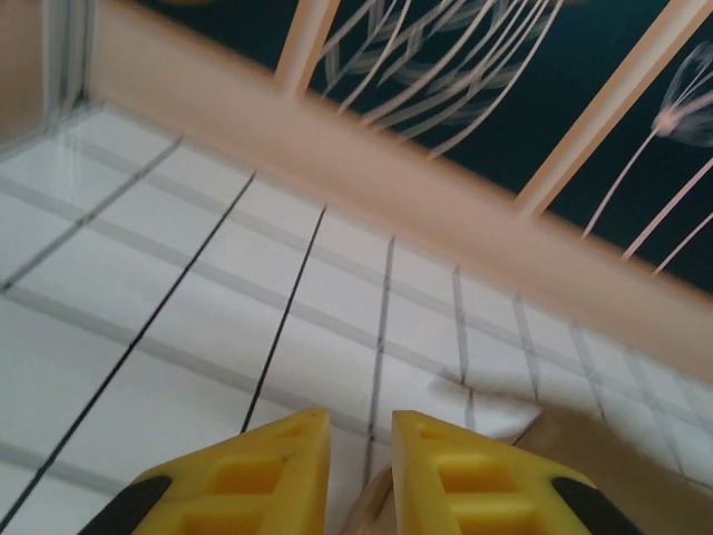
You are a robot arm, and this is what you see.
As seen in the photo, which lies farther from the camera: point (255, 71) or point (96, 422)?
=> point (255, 71)
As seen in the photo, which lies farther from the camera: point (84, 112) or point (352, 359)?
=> point (84, 112)
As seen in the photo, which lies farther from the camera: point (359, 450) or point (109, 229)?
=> point (109, 229)
